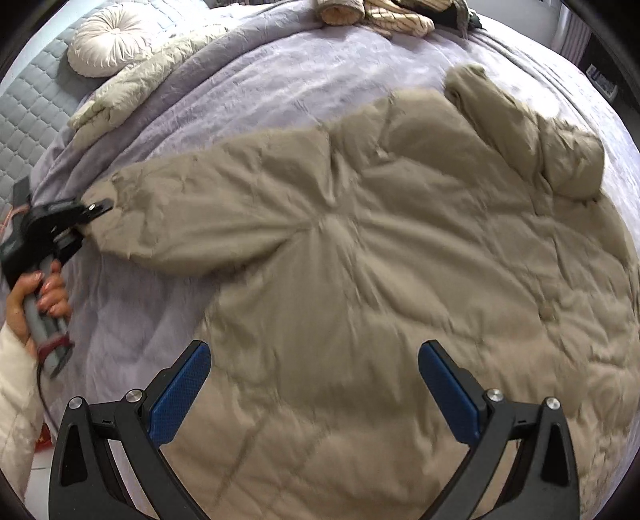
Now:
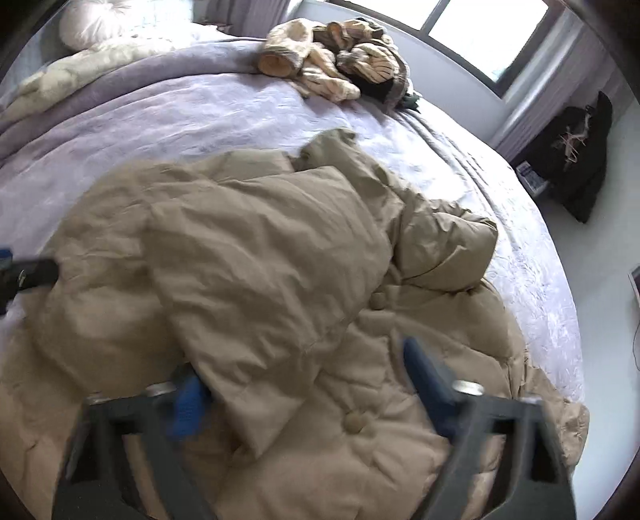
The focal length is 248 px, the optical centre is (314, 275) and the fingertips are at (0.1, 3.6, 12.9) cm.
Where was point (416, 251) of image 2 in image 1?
[557, 166]
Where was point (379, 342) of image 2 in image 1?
[549, 243]
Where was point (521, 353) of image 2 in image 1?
[635, 259]
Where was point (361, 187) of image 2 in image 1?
[510, 116]
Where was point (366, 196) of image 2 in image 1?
[515, 123]
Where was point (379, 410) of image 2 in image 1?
[558, 300]
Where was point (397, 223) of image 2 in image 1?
[539, 143]
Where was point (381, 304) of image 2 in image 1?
[542, 210]
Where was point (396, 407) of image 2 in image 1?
[568, 299]
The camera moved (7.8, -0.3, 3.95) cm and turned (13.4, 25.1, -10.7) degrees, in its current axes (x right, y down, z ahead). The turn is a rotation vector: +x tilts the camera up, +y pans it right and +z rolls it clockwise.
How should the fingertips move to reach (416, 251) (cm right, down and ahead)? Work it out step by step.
Same point in image 1: (557, 166)
Lens distortion: too large to triangulate
Estimated depth: about 20.7 cm
Right of the camera: about 9.0 cm
Down from the camera: about -2.1 cm
From the fingertips = (right, down, depth) - fingertips = (9.0, -2.1, 20.7) - (0.1, 3.6, 12.9) = (8.9, -5.7, 7.8) cm
Would the fingertips close on that exact spot? no
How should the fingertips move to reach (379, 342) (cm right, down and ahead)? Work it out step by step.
Same point in image 1: (549, 243)
Lens distortion: too large to triangulate
Estimated depth: about 17.8 cm
Right of the camera: about 4.9 cm
Down from the camera: about 5.1 cm
From the fingertips = (right, down, depth) - fingertips = (4.9, 5.1, 17.8) - (0.1, 3.6, 12.9) = (4.8, 1.5, 4.9) cm
Would the fingertips close on that exact spot? no
